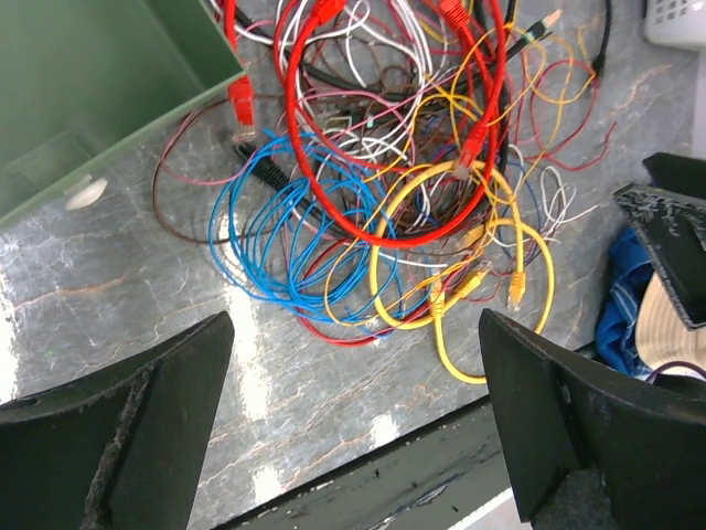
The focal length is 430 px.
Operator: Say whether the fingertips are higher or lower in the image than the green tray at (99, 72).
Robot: lower
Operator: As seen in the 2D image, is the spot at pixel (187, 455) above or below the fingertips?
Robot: below
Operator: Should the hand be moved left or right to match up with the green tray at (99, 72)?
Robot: left
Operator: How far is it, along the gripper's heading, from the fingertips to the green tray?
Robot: 13.9 centimeters
